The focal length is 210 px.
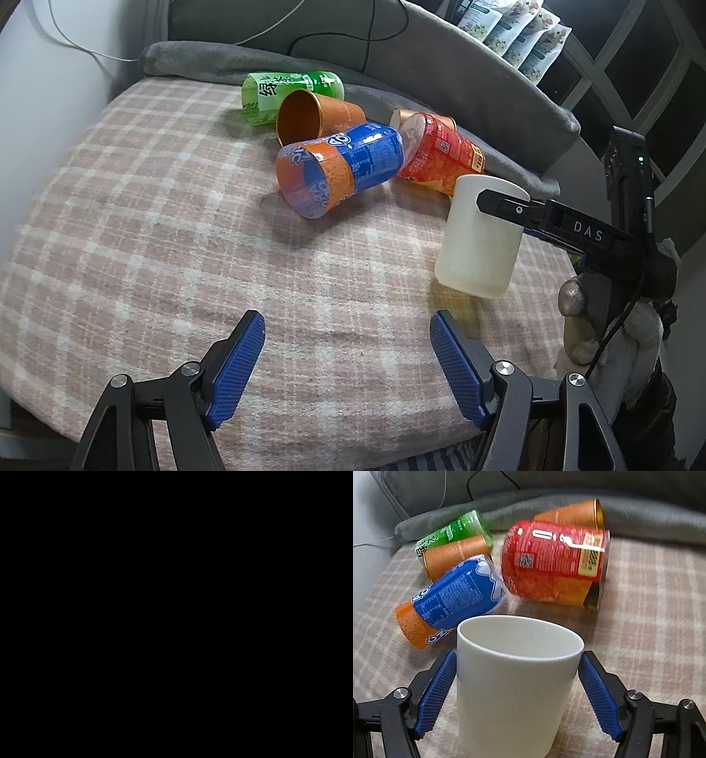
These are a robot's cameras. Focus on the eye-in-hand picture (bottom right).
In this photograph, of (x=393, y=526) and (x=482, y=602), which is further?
(x=393, y=526)

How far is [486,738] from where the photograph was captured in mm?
99

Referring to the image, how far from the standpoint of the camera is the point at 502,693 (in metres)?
0.089

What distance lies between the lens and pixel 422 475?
314mm

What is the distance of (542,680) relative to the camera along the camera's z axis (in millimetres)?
90

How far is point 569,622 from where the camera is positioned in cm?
21.2

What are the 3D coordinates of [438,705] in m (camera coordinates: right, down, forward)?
(-0.041, 0.043, 0.081)

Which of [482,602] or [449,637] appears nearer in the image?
[482,602]

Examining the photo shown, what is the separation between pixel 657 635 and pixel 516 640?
0.457 feet

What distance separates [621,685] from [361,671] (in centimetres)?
35.7

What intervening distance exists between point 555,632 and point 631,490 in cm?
25.4

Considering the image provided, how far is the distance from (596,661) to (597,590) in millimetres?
75

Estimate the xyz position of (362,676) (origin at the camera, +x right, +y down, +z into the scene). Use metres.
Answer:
(-0.263, 0.107, 0.236)

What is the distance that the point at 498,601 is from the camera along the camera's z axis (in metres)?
0.217

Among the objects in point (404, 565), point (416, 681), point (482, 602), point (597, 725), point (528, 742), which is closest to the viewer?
point (416, 681)

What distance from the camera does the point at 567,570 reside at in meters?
0.164

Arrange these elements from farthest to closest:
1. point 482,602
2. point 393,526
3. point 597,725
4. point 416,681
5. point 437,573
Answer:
1. point 393,526
2. point 437,573
3. point 482,602
4. point 597,725
5. point 416,681

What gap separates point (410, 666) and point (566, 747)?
20.8 cm

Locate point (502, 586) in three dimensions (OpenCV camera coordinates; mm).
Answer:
(-28, -29, 212)

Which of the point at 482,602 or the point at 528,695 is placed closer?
the point at 528,695

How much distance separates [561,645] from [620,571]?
14.5 cm

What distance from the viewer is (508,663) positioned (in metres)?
0.085

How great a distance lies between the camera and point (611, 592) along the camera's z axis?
0.711 ft
